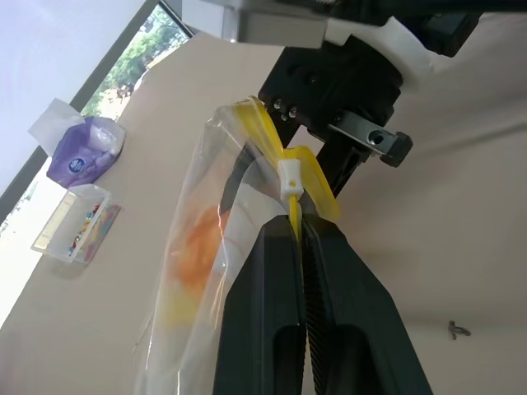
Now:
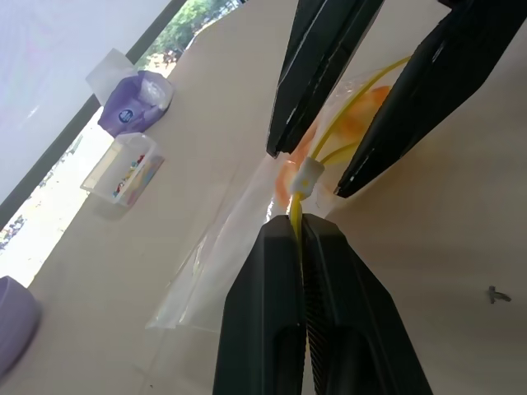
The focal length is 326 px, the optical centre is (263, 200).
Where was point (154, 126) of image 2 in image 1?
[107, 173]
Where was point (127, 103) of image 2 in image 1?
[76, 151]
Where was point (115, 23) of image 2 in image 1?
[58, 68]
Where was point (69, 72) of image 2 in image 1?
[12, 122]
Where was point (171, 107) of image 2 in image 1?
[124, 151]
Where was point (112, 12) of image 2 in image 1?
[54, 58]
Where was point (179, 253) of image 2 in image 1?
[142, 312]
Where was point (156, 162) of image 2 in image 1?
[112, 211]
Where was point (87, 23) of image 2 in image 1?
[28, 71]
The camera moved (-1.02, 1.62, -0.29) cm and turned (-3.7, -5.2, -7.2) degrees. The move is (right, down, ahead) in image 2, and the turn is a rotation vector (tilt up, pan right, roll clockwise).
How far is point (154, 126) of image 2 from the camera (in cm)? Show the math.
Match in image 1: (107, 173)
Lens distortion: small
With the camera's turn undone = (107, 173) rotated by (3.7, 5.2, 7.2) degrees = (146, 136)
Disparity in y = 136 - 126 = 10 px
Pixels from centre = 136 - 200 = -64 px
Depth = (focal length * move down - pixels from centre * move ahead) / disparity = (326 * 1.62 - (-64) * (-0.29)) / 10 = (528.12 - 18.56) / 10 = 509.56 / 10 = 51.0 cm
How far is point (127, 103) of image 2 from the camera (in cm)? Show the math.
Match in image 1: (76, 151)
Lens distortion: small
With the camera's turn undone = (76, 151) rotated by (3.7, 5.2, 7.2) degrees = (120, 111)
Disparity in y = 111 - 103 = 8 px, too small to triangulate
Depth by eye ~ 52.2 cm
